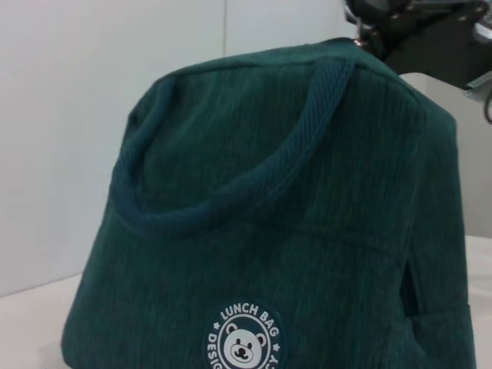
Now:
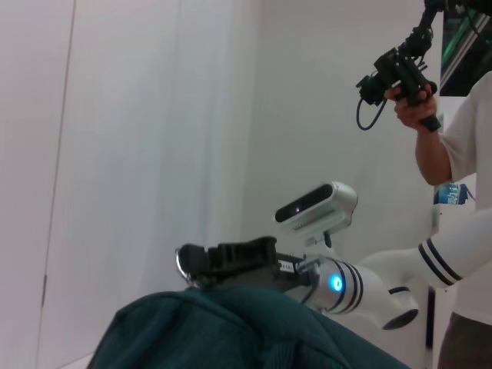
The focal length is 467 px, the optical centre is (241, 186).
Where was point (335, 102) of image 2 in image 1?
out of view
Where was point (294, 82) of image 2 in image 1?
out of view
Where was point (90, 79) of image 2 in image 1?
out of view
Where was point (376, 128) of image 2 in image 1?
out of view
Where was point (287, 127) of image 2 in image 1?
out of view
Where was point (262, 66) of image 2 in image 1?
out of view
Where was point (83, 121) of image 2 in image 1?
out of view
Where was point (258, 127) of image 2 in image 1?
out of view
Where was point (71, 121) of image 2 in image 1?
out of view
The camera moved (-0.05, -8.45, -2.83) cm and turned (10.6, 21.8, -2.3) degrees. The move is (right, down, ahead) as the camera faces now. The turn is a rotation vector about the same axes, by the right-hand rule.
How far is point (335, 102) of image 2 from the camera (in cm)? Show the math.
Same point in image 1: out of view, so can't triangulate
Depth by eye ≈ 175.9 cm
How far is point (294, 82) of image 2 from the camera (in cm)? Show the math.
Same point in image 1: out of view, so can't triangulate
Depth by eye ≈ 178.3 cm
